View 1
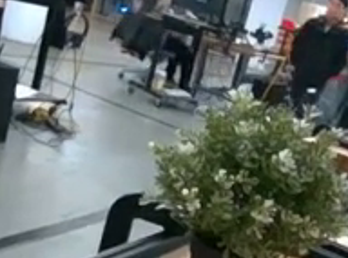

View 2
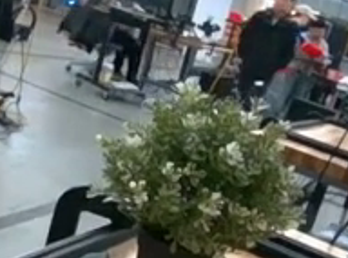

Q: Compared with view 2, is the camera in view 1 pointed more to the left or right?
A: Left.
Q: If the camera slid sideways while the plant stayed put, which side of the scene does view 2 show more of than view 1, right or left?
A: Right.
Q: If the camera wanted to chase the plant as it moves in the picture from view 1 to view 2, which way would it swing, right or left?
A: Left.
